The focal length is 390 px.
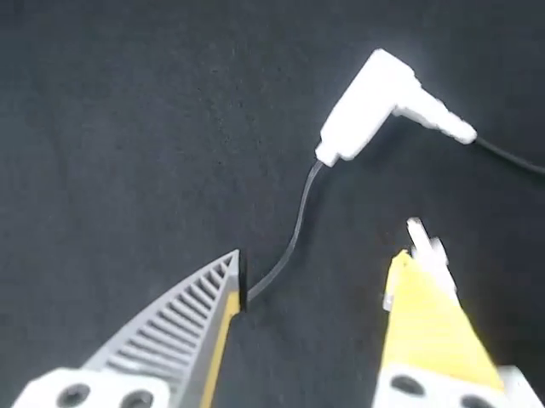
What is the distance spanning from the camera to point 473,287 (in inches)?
7.72

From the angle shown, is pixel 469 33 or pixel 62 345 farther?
pixel 62 345

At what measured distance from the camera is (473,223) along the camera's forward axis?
19.5cm

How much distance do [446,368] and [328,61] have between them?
0.16m

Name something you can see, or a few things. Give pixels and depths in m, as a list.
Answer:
- angled white connector (366,106): 0.176 m

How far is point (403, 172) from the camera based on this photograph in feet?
0.65

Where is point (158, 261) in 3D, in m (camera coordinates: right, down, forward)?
(-0.057, 0.034, 0.213)

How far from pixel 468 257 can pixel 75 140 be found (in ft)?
0.71

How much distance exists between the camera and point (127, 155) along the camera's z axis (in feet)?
0.70

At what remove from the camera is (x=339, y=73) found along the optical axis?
19.8 cm

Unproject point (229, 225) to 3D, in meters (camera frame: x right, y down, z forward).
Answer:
(-0.018, 0.014, 0.208)

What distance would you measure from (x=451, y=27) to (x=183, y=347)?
7.59 inches

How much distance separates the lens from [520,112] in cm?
19.0

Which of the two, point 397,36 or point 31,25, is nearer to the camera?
point 397,36

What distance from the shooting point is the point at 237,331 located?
210mm

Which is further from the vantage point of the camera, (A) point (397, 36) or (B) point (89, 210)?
(B) point (89, 210)

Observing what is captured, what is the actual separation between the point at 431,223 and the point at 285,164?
0.262 ft

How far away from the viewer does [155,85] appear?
209 millimetres
